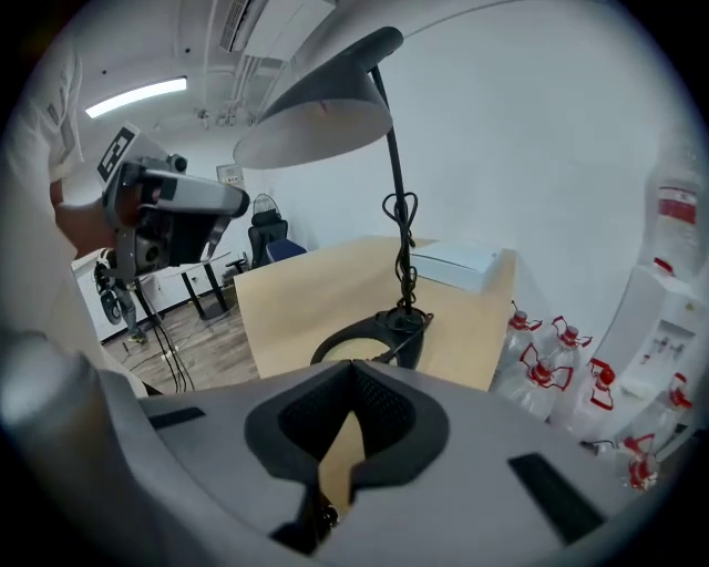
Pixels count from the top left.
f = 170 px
camera-to-spot at pixel (424, 145) distance = 745 mm
the spot at pixel (279, 298) to the spot at pixel (307, 196) dist = 1802 mm
closer one (the spot at pixel (222, 291), the spot at pixel (307, 196)) = the spot at pixel (307, 196)
the spot at pixel (279, 298) depth value = 475 mm
the spot at pixel (428, 205) z-depth = 887 mm
